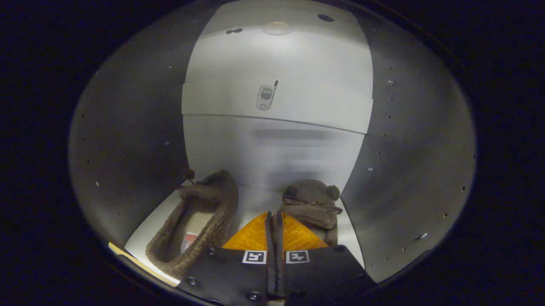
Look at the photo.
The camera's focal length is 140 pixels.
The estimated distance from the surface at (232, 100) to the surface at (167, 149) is 15.8 cm.
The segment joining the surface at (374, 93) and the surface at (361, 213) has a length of 22.4 cm.
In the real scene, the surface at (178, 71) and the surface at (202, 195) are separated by 25.5 cm, point to point.
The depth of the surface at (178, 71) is 15.8 cm.
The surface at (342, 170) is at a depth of 24.4 cm.
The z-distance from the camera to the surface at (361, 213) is 16.9 cm.
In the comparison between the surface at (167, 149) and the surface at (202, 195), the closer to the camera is the surface at (202, 195).
